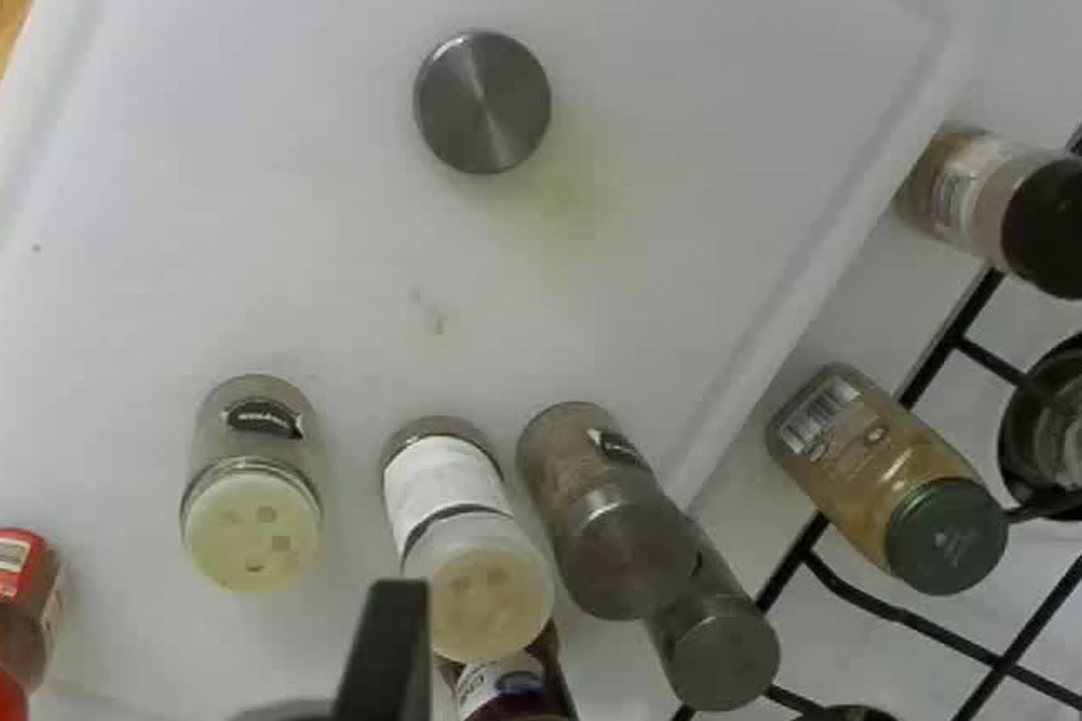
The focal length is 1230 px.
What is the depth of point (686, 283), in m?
0.46
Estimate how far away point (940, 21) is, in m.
0.43
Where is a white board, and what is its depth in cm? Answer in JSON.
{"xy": [197, 210], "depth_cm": 41.1}
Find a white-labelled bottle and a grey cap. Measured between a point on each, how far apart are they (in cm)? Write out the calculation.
White-labelled bottle: at (456, 513), depth ≈ 38.5 cm
Grey cap: at (484, 99), depth ≈ 40.0 cm
Offset in the image plane ≈ 13.4 cm
Depth offset = 40.0 − 38.5 = 1.5 cm
Total distance = √(offset in the image plane² + depth offset²) = √(13.4² + 1.5²) = 13.5 cm
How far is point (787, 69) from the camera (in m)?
0.43
